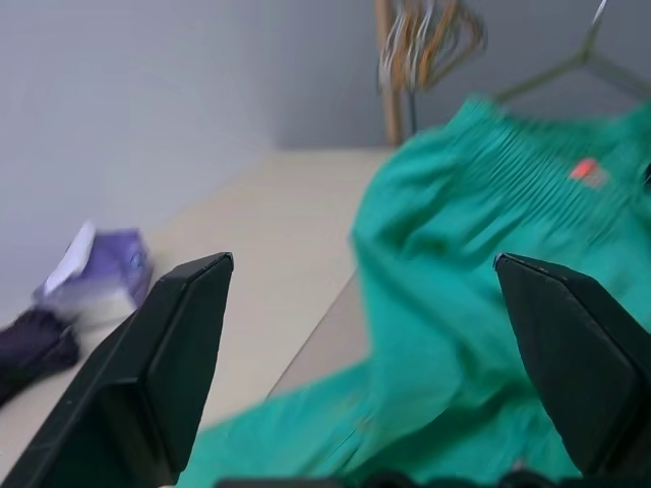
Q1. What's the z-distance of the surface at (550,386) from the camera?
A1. Depth: 0.081 m.

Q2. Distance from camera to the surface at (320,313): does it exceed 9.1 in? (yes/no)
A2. Yes

